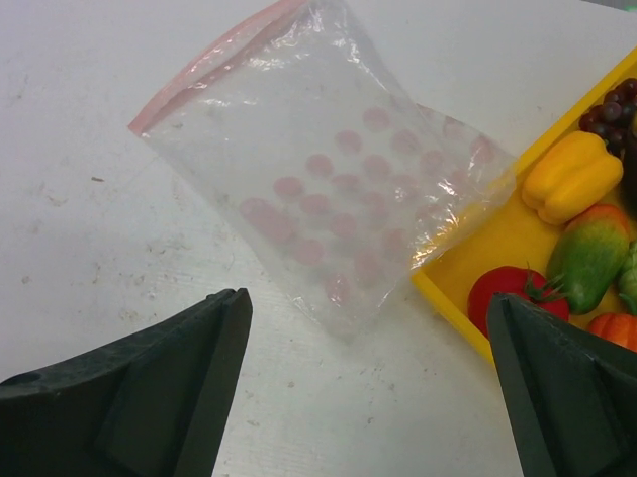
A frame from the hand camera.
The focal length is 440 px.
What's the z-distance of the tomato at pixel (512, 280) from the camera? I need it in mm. 369
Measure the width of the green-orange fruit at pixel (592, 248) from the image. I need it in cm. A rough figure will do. 6
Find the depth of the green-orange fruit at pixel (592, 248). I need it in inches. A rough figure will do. 15
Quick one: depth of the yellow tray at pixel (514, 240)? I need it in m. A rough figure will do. 0.44
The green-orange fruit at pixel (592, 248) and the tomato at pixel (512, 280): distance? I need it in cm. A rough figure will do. 8
